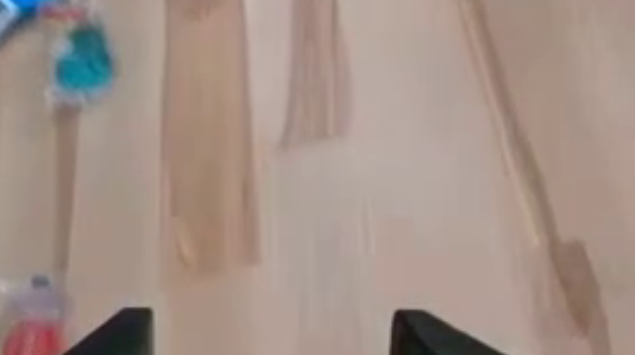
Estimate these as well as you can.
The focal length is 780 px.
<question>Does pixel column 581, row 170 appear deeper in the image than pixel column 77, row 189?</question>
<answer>no</answer>
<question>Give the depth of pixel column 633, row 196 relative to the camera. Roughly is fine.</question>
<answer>27 cm</answer>
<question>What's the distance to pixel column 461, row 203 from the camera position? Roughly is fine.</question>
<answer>28 cm</answer>
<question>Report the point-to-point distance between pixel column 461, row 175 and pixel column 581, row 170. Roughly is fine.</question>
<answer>4 cm</answer>
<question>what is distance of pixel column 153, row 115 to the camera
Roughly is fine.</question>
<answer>35 cm</answer>
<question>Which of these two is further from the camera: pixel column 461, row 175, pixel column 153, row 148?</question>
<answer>pixel column 153, row 148</answer>
